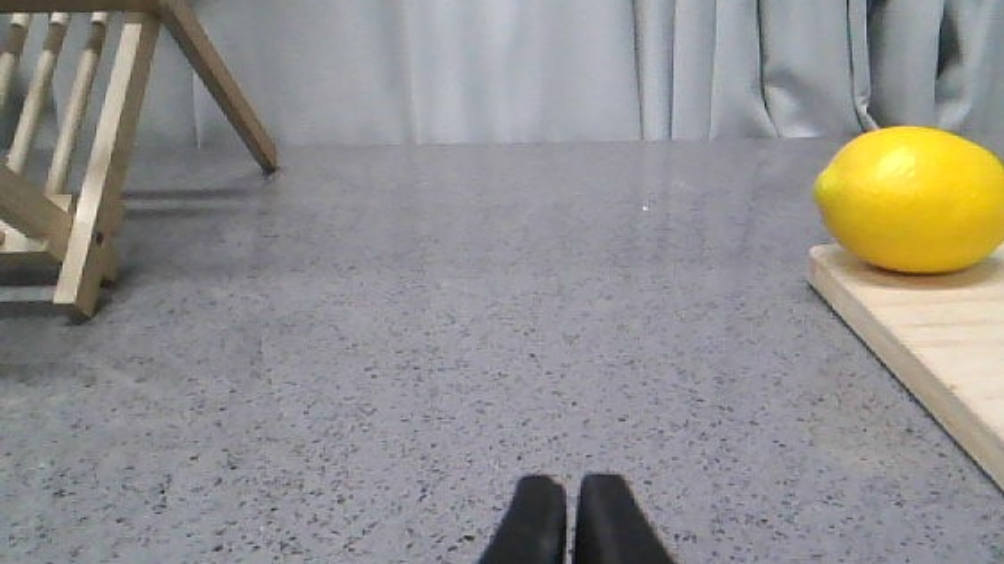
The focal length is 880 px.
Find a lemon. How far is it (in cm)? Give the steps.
Position in the image: (919, 199)
Edge pixels: (915, 127), (915, 272)
Apparent size = 272 - 127 = 145 px
Physical size ≈ 6.2 cm
Distance from the camera = focal length * physical size / apparent size = 880 * 6.2 / 145 = 37.6 cm
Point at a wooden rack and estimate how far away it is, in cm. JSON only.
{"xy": [58, 225], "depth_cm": 40.8}
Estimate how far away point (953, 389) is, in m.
0.305
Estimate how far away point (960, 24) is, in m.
0.729
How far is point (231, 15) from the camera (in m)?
0.698
